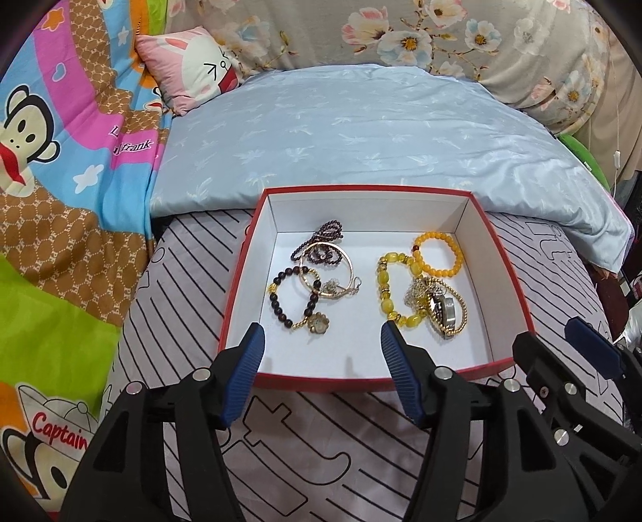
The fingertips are 0.081 meters off the bed.
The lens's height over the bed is 0.206 meters.
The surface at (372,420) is 0.000 meters above the bed.
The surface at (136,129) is 0.106 meters above the bed.
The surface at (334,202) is 0.041 meters above the bed.
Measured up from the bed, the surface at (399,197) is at 0.049 meters.
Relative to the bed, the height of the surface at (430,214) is 0.027 meters.
